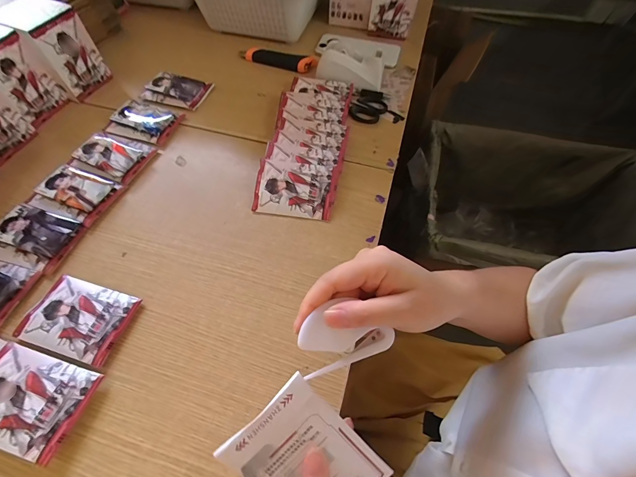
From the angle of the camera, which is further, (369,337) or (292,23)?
(292,23)

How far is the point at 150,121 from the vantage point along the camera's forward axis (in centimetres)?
46.7

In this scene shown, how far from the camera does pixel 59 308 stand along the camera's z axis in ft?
1.063

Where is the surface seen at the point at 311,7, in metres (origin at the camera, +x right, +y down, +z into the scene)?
(-0.012, -0.457, 0.605)

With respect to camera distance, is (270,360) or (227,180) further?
(227,180)

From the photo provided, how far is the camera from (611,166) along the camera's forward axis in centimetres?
93.9

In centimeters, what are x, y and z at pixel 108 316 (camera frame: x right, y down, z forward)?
(-22.0, 8.2, 32.2)

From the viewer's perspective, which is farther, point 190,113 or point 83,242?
point 190,113

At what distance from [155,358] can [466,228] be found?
42.42 inches

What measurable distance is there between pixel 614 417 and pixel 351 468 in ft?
0.563

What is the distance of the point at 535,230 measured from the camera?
115.9 cm

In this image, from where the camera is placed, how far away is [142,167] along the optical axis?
44.0 cm

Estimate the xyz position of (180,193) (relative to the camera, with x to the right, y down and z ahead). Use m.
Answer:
(-0.189, -0.061, 0.421)

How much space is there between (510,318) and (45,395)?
448 mm

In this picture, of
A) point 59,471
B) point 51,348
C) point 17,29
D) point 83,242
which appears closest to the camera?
point 59,471

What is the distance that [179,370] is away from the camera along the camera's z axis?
1.002ft

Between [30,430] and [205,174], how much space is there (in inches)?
12.80

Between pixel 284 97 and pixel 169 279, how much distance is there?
0.330m

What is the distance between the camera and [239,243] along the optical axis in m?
0.380

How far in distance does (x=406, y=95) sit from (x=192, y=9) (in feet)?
1.746

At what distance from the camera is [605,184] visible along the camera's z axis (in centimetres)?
98.5

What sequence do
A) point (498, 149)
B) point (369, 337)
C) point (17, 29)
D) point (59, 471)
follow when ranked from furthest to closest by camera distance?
point (498, 149) → point (17, 29) → point (59, 471) → point (369, 337)

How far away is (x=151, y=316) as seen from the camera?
0.332 m
